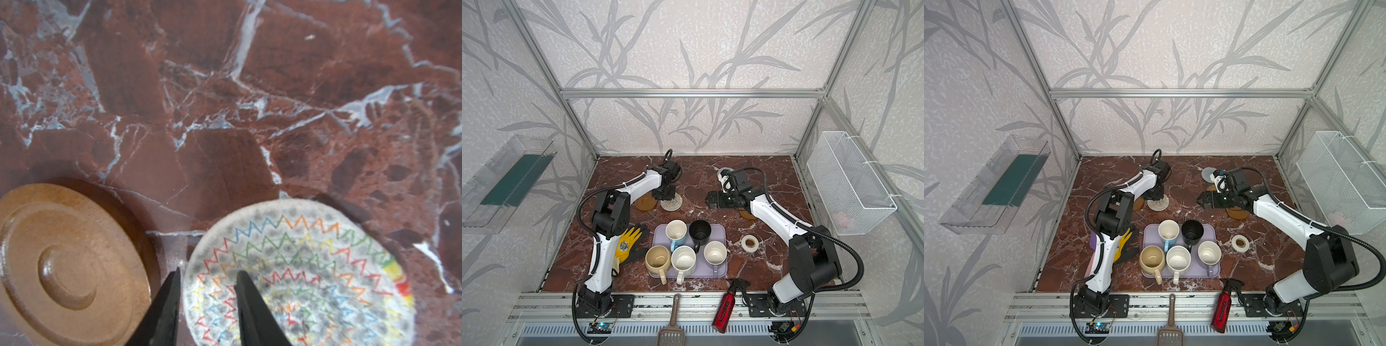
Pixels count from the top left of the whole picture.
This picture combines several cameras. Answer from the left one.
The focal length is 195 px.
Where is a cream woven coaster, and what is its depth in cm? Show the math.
Position in the image: (306, 269)
Edge pixels: (185, 272), (404, 272)
Apparent size = 404 − 185 = 219 px
Real size ≈ 9.7 cm
Distance = focal length × real size / apparent size = 195 × 9.7 / 219 = 8.6 cm
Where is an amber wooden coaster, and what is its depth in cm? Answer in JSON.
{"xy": [67, 263], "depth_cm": 11.3}
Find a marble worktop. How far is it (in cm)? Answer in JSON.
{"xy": [201, 89], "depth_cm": 8.8}
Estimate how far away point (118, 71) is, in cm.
9.3
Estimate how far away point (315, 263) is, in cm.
8.7
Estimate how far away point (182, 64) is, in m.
0.087
